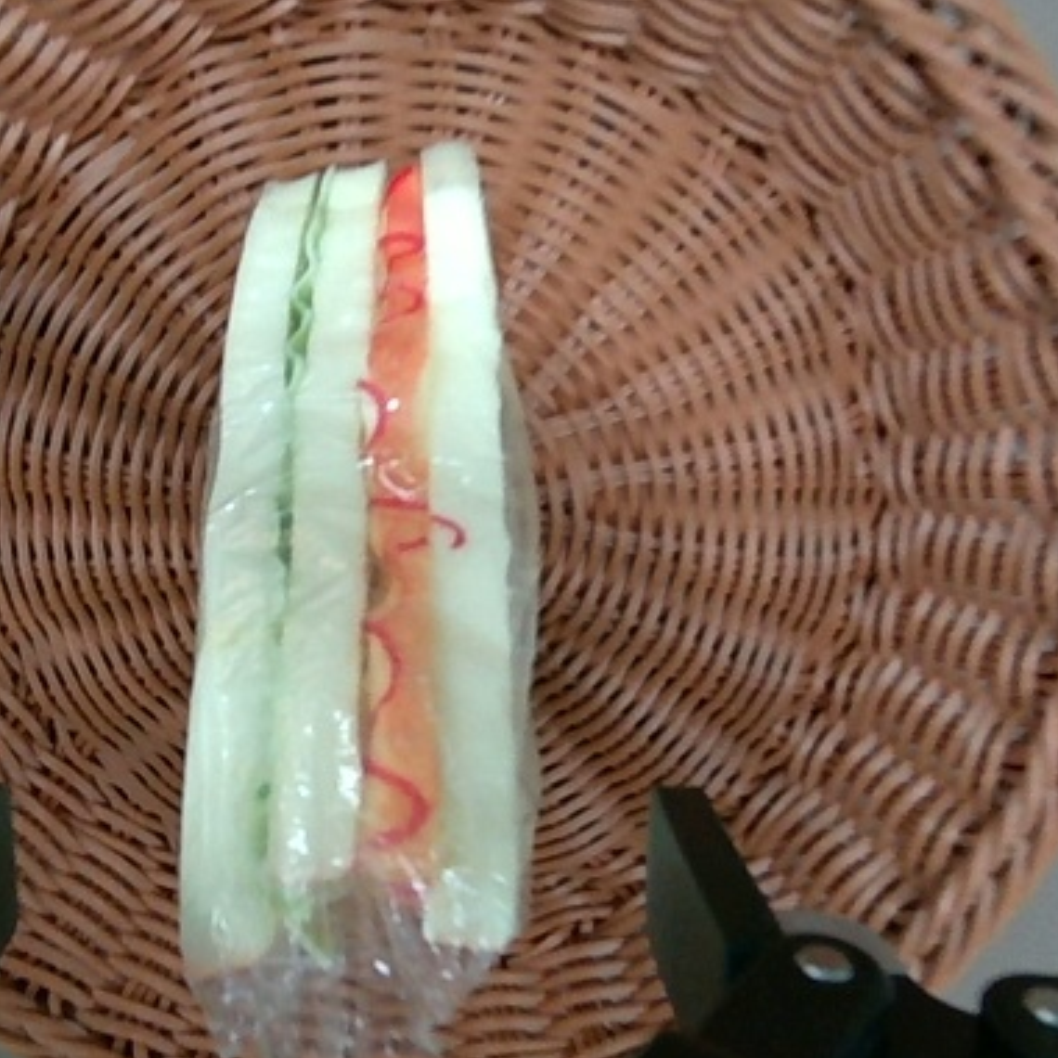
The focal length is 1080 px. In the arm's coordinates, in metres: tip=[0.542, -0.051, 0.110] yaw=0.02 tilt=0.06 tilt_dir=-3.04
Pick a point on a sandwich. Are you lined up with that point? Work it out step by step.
Sandwich: at (360, 583)
Where the gripper would land: (339, 802)
Error right in the picture ~ 0.003 m
Error up in the picture ~ 0.032 m
Picture right, in the arm's axes = (cos(yaw), sin(yaw)) = (cos(0.02), sin(0.02)) = (1.000, 0.020)
Picture up, in the arm's axes = (-sin(yaw), cos(yaw)) = (-0.020, 1.000)
Move = error right * picture right + error up * picture up = 0.003 * (1.000, 0.020) + 0.032 * (-0.020, 1.000) = (0.002, 0.032) m
New position = tip + move = (0.542, -0.051) + (0.002, 0.032) = (0.544, -0.019) m
Distance to move = sqrt(0.002**2 + 0.032**2) = 0.032 m
Lined up (within 0.02 m)? 0.032 >= 0.02, so no
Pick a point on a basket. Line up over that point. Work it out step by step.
Basket: at (858, 332)
Where the gripper would land: (339, 802)
Error right in the picture ~ 0.105 m
Error up in the picture ~ 0.065 m
Picture right, in the arm's axes = (cos(yaw), sin(yaw)) = (cos(0.02), sin(0.02)) = (1.000, 0.020)
Picture up, in the arm's axes = (-sin(yaw), cos(yaw)) = (-0.020, 1.000)
Move = error right * picture right + error up * picture up = 0.105 * (1.000, 0.020) + 0.065 * (-0.020, 1.000) = (0.104, 0.067) m
New position = tip + move = (0.542, -0.051) + (0.104, 0.067) = (0.646, 0.016) m
Distance to move = sqrt(0.104**2 + 0.067**2) = 0.124 m
Lined up to begin with (within 0.02 m)? 0.124 >= 0.02, so no
